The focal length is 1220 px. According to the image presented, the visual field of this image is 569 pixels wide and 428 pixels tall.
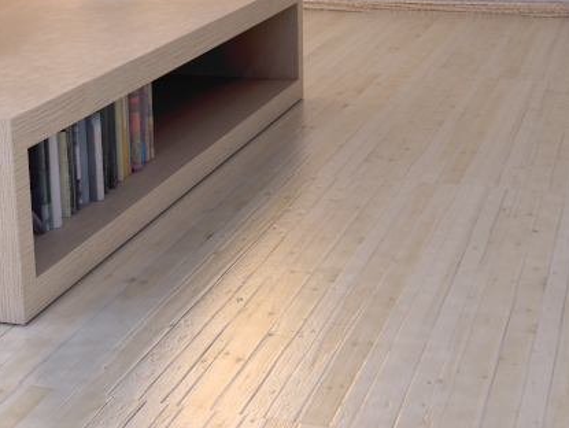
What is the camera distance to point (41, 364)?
1618mm

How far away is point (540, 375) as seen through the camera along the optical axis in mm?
1586

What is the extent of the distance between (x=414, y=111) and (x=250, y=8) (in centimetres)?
54

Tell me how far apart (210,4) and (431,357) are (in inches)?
47.8

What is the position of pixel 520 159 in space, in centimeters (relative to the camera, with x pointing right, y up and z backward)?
(48, 11, -253)

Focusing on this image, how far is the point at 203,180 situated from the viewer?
241 centimetres

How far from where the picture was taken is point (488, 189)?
233 centimetres

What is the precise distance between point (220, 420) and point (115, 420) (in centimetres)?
13

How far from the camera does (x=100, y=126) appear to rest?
6.91 feet

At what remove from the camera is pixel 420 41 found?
3.81 metres

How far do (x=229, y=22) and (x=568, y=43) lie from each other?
1599mm

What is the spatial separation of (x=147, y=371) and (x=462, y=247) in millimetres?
659

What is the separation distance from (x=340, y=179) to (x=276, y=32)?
728mm

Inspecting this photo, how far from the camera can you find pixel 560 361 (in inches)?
63.9

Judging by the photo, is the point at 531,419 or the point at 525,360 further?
the point at 525,360

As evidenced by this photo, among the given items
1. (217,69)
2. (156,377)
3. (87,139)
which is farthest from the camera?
(217,69)

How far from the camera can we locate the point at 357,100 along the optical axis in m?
3.06

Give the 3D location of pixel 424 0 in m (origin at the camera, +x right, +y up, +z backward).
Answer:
(0.50, 0.76, -4.32)

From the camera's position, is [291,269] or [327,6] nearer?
[291,269]

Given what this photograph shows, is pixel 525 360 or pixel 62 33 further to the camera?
pixel 62 33

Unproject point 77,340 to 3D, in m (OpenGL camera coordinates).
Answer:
(-0.29, -0.18, -1.69)

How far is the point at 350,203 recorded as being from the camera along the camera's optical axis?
2.26 meters

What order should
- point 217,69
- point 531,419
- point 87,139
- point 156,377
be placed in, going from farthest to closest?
point 217,69 > point 87,139 > point 156,377 > point 531,419
